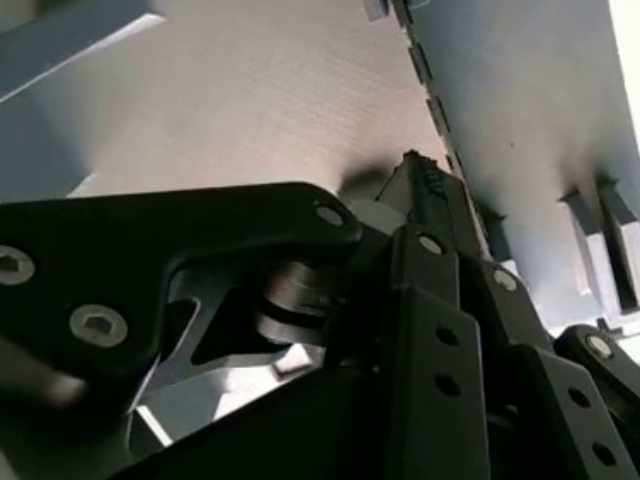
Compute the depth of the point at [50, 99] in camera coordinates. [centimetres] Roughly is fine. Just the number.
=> 20
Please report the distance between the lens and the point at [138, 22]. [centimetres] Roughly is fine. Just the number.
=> 19
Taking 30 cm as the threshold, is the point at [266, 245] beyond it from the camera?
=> no
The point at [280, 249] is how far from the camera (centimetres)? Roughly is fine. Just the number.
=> 11
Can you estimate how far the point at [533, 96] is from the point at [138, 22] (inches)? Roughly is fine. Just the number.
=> 4
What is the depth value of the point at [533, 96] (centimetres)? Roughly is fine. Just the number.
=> 19
